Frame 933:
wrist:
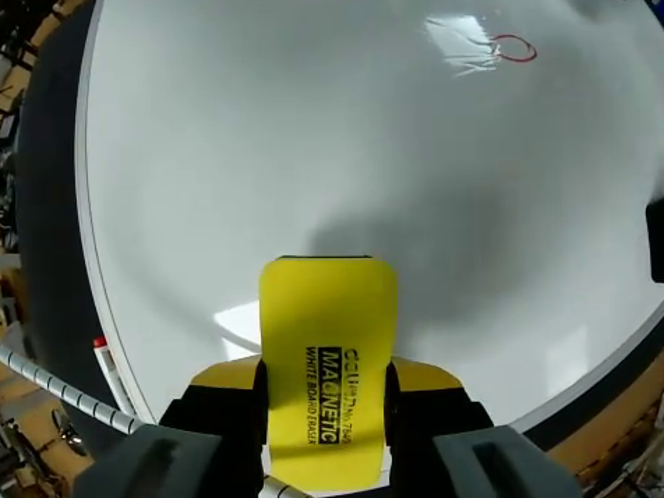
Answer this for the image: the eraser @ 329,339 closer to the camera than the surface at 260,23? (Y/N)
Y

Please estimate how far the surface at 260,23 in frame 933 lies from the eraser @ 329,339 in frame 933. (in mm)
Around 212 millimetres, point to point.

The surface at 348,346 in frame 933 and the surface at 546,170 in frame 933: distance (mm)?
Looks like 169 millimetres.

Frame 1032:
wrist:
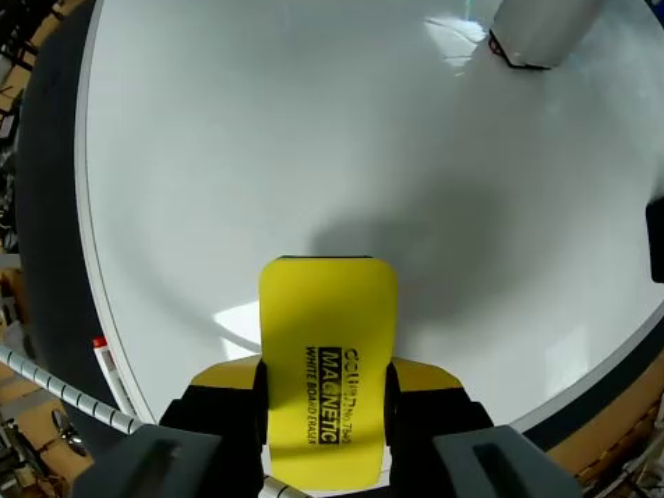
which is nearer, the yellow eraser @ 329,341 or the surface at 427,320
It's the yellow eraser @ 329,341.

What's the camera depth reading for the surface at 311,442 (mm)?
93 millimetres, roughly.

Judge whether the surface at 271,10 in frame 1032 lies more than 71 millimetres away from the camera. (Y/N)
Y

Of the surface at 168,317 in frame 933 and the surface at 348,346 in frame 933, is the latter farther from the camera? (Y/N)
N

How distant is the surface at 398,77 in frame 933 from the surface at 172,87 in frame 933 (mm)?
Close to 159 millimetres.

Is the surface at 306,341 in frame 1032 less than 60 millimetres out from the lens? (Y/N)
N

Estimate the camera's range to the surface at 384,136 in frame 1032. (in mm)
It's about 158 millimetres away.

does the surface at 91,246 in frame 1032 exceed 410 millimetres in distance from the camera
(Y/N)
N

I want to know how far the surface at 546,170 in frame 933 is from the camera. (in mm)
Around 151 millimetres.

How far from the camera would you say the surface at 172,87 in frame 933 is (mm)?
That's 167 millimetres.

